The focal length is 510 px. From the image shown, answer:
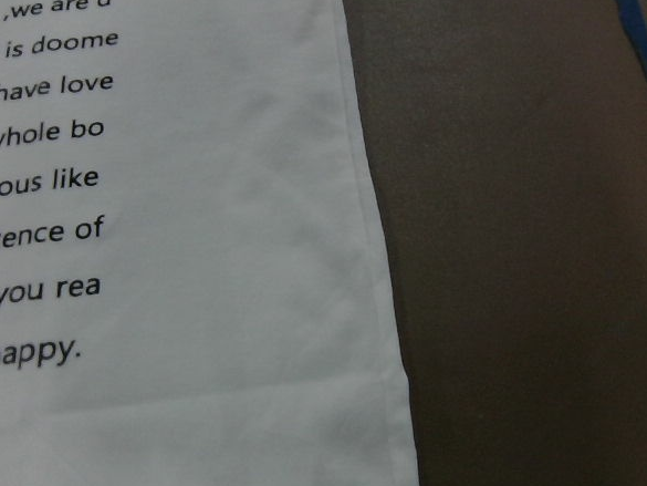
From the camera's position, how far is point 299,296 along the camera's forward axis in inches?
7.18

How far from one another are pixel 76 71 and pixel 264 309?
135 millimetres

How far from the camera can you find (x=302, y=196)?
0.194m

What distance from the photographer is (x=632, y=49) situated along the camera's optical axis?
0.208 meters

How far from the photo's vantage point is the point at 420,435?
166 mm

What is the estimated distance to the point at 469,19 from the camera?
217mm

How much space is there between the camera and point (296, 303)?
0.595ft

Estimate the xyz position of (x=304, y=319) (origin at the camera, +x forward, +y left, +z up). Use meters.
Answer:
(0.180, 0.007, -0.027)

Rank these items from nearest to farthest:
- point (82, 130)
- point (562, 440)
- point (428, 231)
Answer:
1. point (562, 440)
2. point (428, 231)
3. point (82, 130)

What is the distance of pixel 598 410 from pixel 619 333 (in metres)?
0.027

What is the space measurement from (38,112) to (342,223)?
138 mm

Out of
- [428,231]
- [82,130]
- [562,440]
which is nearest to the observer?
[562,440]

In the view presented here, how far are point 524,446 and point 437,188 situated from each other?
0.093 meters

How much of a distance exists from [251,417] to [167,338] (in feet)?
0.134

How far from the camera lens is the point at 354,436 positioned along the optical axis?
0.544 ft

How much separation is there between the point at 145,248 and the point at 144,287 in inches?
0.59

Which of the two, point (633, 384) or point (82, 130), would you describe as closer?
point (633, 384)

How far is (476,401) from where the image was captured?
168mm

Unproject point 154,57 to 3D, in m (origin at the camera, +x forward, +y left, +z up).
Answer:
(0.219, 0.073, 0.080)

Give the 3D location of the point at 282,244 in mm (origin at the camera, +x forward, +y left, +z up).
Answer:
(189, 15, 0)

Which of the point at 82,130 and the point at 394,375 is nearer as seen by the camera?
the point at 394,375

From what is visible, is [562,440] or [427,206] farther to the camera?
[427,206]

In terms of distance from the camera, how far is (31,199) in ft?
0.660
